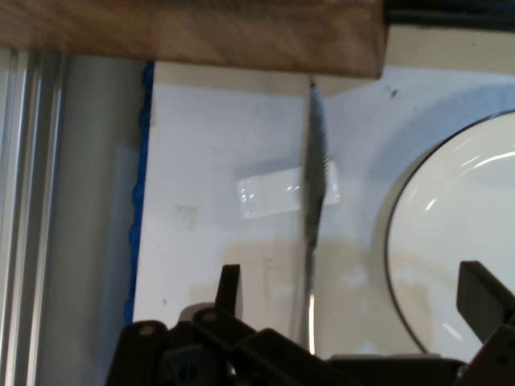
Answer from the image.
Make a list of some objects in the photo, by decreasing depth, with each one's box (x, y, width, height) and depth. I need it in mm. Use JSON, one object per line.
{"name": "silver knife", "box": [299, 77, 29, 277], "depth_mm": 354}
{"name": "white plate", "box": [386, 112, 129, 249], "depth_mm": 323}
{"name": "brown wooden block", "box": [0, 0, 385, 76], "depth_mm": 264}

